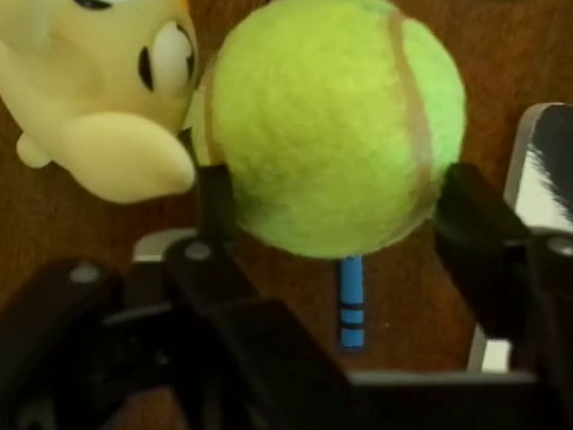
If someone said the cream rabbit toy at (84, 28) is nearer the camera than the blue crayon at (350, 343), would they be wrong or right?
right
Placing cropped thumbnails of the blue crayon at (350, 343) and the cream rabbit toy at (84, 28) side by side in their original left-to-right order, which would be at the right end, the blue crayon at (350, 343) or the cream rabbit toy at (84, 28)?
the blue crayon
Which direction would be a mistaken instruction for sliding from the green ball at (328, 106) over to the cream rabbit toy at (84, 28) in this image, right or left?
right
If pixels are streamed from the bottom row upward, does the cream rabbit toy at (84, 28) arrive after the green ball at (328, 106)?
yes
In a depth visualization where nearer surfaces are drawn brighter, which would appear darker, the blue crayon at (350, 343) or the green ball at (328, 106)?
the blue crayon
